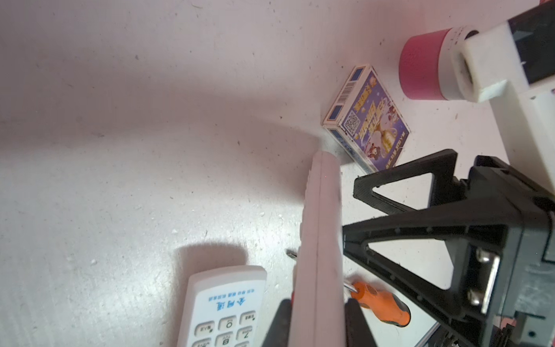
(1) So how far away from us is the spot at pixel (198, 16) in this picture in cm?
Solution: 15.2
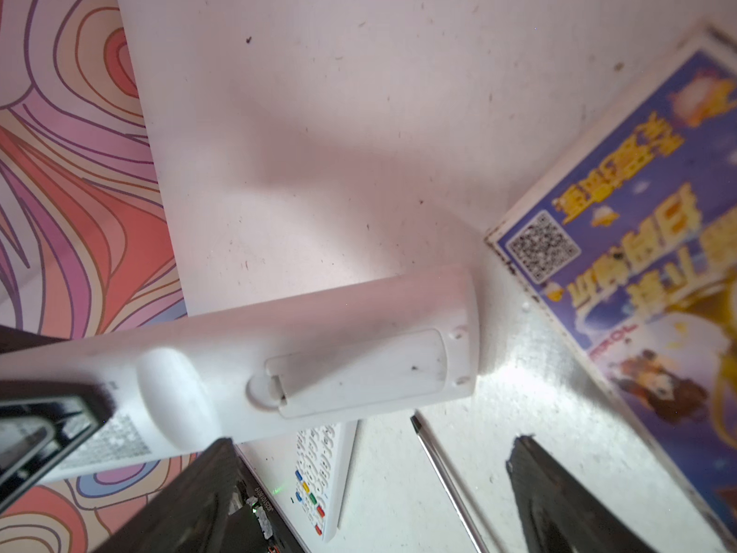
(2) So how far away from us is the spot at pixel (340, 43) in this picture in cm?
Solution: 14.5
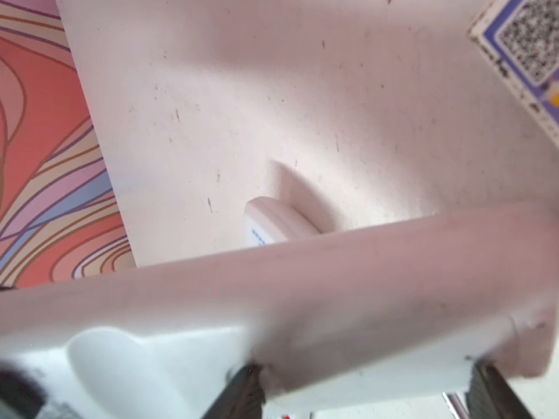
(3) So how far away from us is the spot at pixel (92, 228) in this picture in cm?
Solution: 65.8
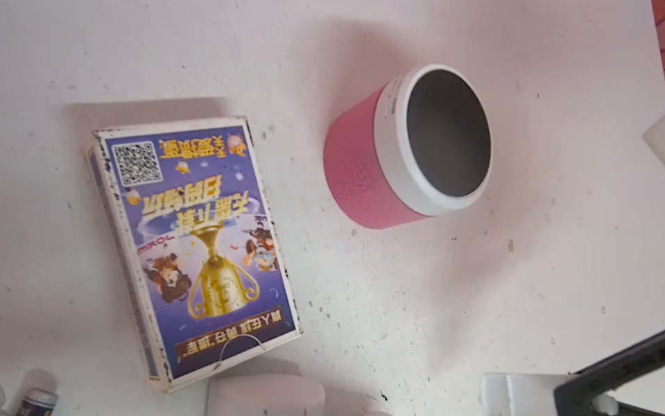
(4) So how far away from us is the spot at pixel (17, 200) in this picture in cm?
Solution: 16.4
